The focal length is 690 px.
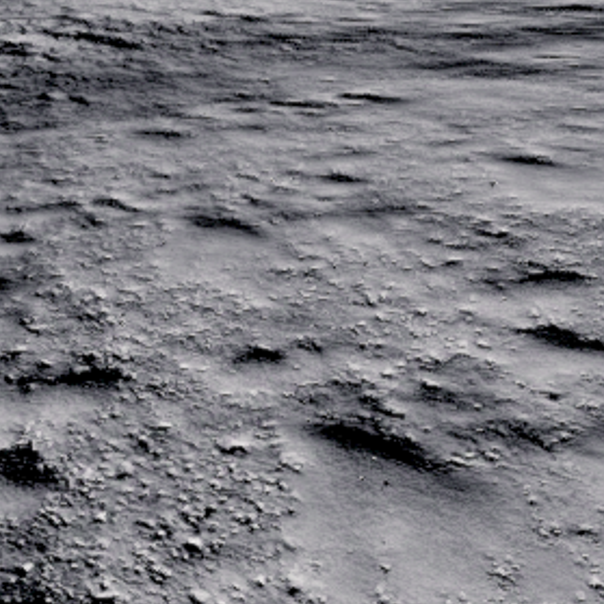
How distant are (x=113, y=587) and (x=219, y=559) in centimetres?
60

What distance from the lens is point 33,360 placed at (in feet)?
18.1

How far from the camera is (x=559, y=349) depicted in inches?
218

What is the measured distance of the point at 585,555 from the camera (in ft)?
12.6

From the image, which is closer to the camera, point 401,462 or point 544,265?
point 401,462

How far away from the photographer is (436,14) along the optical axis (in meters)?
19.9

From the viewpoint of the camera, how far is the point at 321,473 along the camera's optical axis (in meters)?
4.38

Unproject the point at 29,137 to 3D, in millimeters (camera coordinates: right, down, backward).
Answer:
(-4756, -2852, -11494)

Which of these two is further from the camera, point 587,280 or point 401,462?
point 587,280

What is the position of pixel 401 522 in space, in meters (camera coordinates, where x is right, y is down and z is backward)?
(0.54, 1.26, -4.03)

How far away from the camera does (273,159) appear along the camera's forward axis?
389 inches

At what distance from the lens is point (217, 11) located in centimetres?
2131

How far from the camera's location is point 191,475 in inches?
171

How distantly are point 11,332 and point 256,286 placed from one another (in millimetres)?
2288

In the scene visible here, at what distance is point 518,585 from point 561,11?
18.5m

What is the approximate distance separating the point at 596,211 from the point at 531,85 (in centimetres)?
573

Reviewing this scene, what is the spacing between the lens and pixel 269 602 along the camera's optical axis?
3.54 m

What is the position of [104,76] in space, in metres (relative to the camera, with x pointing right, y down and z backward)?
(-4.37, -4.93, -14.80)

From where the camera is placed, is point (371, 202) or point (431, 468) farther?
point (371, 202)

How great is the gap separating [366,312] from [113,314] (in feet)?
7.40

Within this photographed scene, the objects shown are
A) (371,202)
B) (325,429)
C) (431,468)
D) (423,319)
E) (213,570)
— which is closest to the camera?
(213,570)

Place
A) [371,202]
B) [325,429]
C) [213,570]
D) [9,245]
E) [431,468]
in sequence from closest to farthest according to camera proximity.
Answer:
[213,570], [431,468], [325,429], [9,245], [371,202]

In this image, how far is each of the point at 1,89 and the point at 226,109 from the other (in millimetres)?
5458
